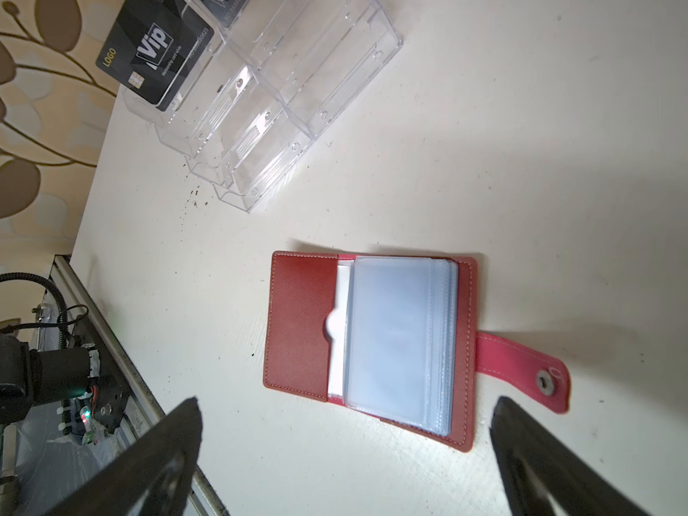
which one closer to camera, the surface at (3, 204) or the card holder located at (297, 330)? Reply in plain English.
Closer: the card holder located at (297, 330)
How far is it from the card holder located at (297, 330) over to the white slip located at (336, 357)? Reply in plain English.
~37 millimeters
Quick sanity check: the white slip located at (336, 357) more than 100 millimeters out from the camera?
yes
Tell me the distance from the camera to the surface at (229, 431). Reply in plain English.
I'd say 264 millimeters.
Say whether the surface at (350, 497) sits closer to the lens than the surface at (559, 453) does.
no
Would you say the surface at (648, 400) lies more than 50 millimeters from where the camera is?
yes
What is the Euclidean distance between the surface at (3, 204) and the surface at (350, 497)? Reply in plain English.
approx 744 millimeters
